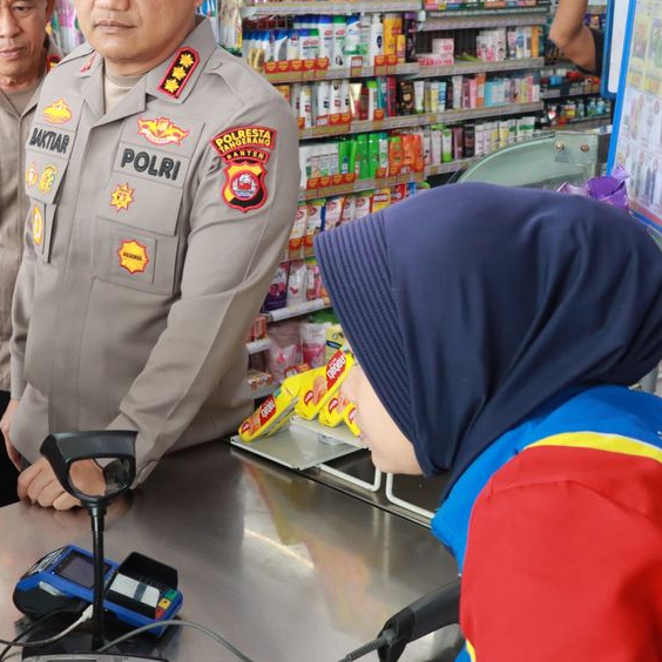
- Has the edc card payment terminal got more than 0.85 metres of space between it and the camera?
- yep
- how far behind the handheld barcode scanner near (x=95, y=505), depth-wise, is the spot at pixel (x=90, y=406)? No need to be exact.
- 0.6 metres
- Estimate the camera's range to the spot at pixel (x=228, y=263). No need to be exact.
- 1.9 metres
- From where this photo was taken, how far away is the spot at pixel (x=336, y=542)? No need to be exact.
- 1.8 metres
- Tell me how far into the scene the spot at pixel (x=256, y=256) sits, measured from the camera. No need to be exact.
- 2.0 metres
